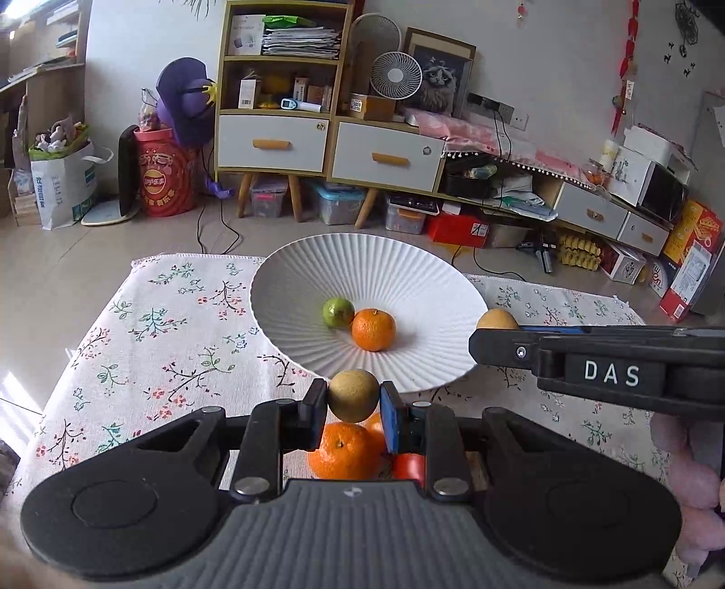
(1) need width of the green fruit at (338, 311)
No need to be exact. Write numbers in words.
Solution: Three centimetres
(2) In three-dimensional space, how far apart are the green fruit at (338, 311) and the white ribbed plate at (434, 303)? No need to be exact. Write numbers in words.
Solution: Ten centimetres
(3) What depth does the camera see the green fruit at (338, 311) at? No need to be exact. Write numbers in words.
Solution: Twenty-seven centimetres
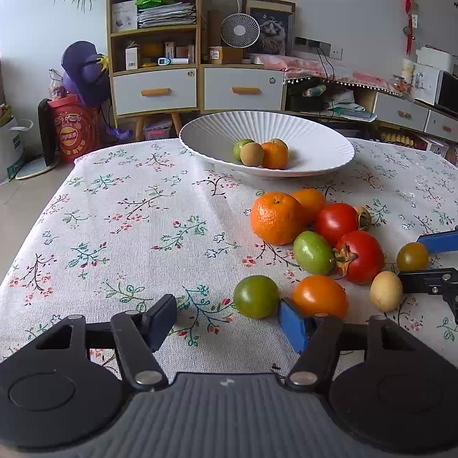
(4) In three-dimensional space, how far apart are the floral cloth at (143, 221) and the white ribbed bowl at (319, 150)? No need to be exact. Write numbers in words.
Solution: Twenty-three centimetres
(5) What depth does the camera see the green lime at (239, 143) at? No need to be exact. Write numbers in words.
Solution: Twenty-nine centimetres
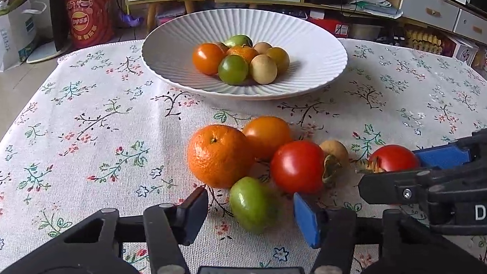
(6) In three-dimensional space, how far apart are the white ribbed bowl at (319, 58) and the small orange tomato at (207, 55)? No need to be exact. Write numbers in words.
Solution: Eleven centimetres
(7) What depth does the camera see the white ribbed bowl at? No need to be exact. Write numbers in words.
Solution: Twenty-six centimetres
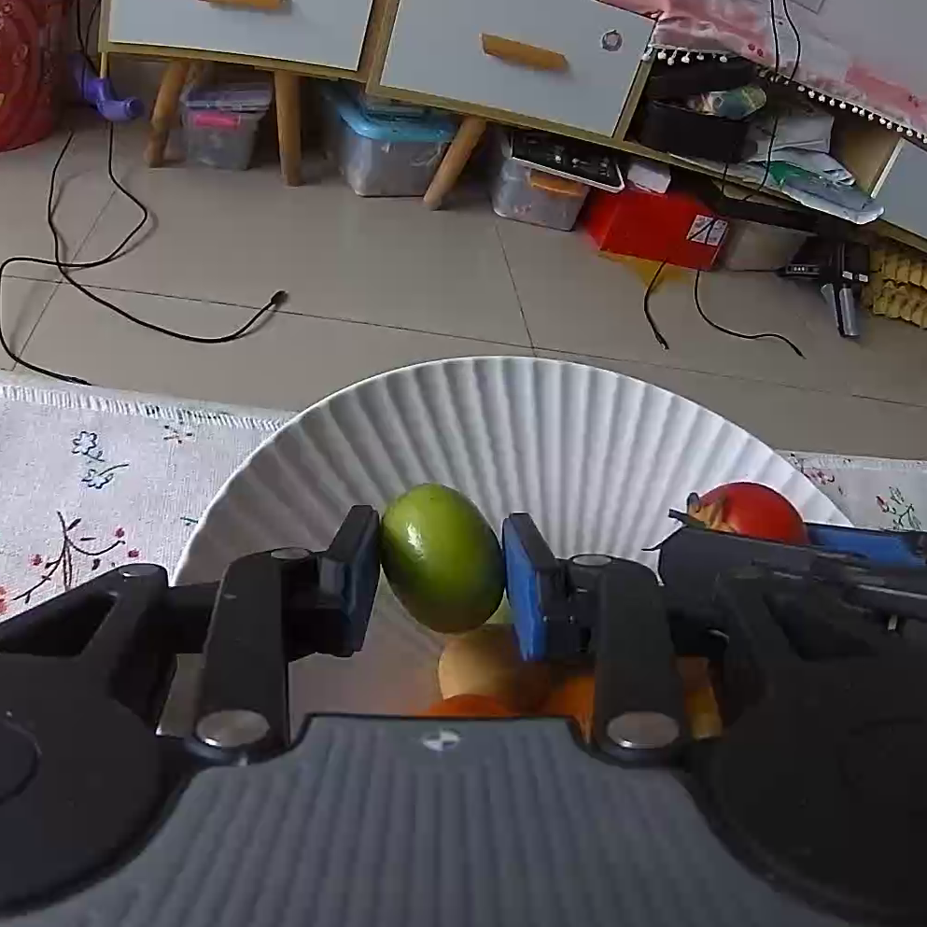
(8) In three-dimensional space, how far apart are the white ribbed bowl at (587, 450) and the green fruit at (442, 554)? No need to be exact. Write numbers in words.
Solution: Nine centimetres
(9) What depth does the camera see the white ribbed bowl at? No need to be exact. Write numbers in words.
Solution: Twenty-one centimetres
